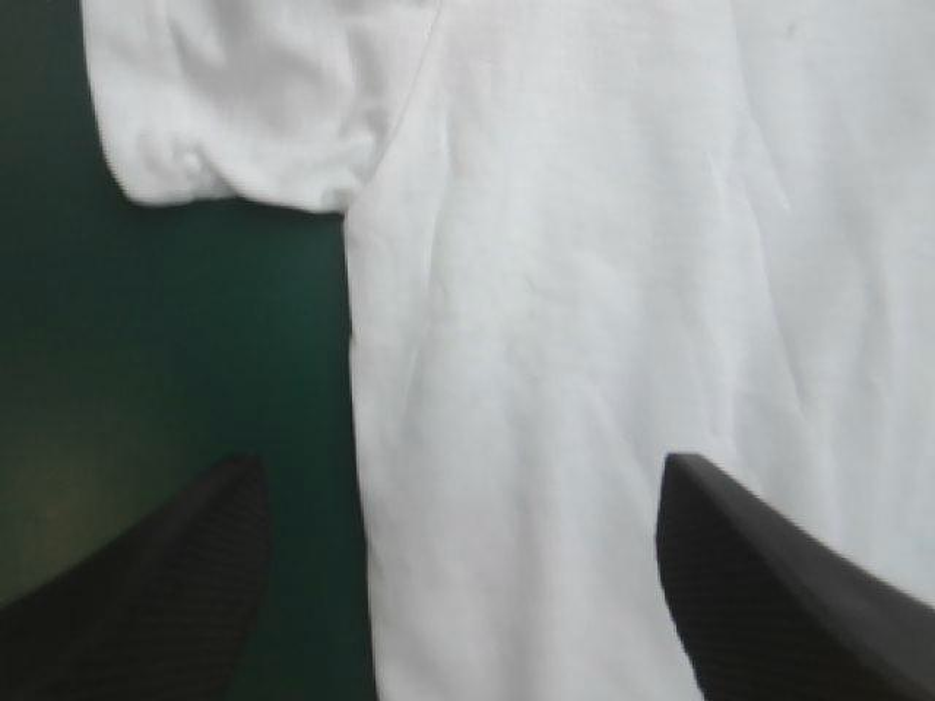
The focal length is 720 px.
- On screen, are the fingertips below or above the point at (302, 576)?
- above
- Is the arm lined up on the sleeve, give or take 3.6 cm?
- no
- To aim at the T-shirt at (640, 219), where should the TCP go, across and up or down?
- right by 5.1 cm, up by 2.4 cm
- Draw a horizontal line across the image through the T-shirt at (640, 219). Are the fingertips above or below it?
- below
